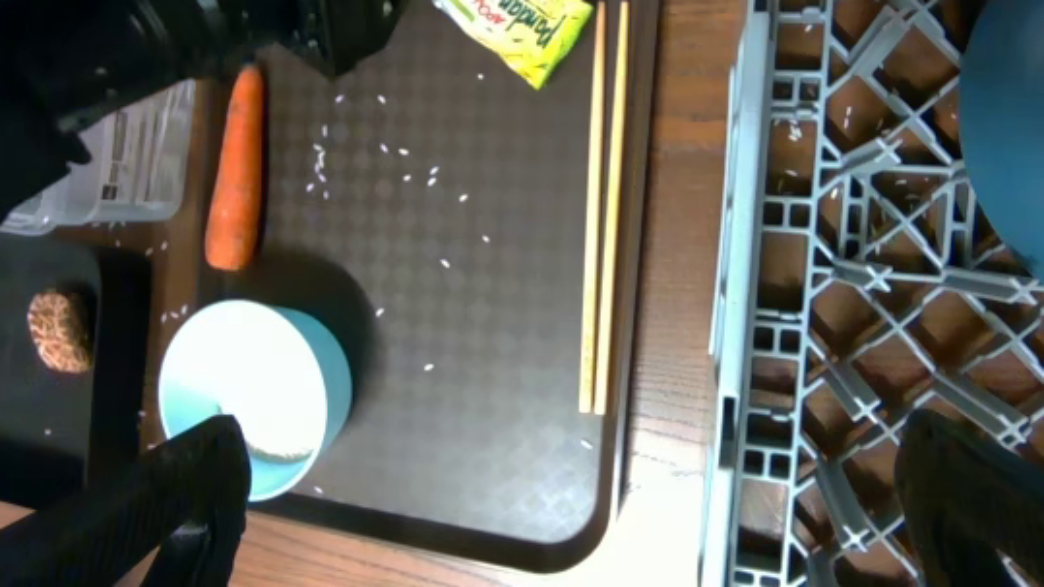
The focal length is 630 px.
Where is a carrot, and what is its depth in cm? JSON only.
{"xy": [231, 229], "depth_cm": 40.2}
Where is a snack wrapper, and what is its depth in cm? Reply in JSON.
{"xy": [508, 4], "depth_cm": 37.0}
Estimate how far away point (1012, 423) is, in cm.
29.5
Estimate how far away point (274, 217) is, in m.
0.421
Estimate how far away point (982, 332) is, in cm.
32.0
